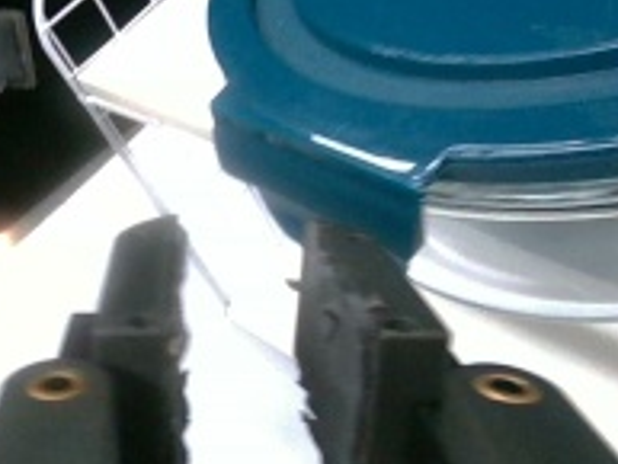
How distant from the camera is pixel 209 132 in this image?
9.76 inches

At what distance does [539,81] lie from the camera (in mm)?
111

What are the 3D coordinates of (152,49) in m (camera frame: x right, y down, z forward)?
(-0.068, -0.079, 0.296)

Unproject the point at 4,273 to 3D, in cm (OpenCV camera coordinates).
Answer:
(-25.1, 3.4, 54.2)

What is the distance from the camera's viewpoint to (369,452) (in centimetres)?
7.4

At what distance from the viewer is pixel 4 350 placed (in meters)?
0.484

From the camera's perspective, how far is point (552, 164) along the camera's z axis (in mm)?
102

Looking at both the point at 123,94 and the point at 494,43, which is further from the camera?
the point at 123,94

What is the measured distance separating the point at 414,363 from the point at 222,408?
0.349 meters

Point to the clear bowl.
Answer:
[613, 238]

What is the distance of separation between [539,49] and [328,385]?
2.43 inches

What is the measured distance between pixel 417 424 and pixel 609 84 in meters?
0.060

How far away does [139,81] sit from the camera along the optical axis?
11.14 inches

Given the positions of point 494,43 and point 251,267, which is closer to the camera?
point 494,43

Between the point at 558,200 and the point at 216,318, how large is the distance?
36.1 centimetres

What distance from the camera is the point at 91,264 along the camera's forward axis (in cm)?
51.7

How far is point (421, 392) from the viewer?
0.243 feet

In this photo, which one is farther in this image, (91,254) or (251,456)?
(91,254)
